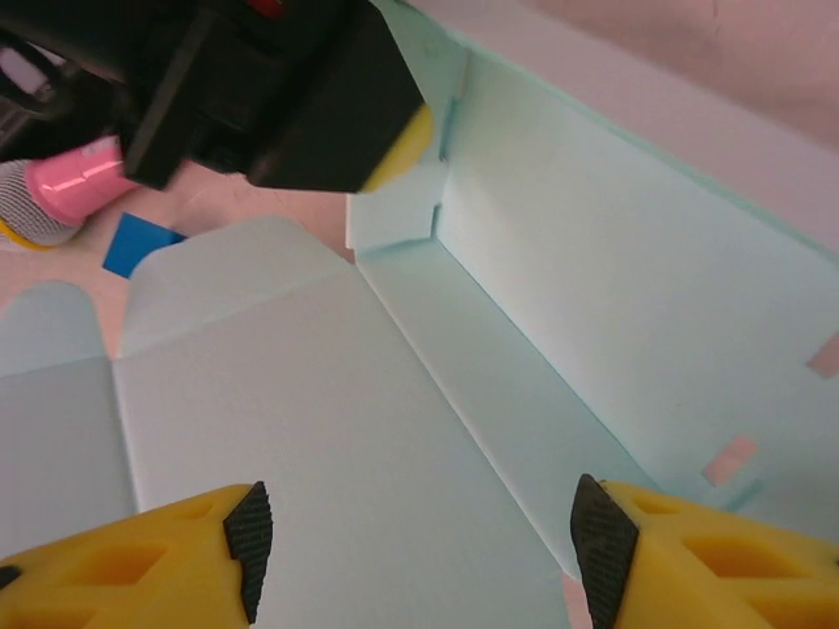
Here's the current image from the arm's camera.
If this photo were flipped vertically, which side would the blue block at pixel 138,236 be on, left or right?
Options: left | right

left

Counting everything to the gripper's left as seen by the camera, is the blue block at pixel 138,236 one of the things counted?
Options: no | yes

yes

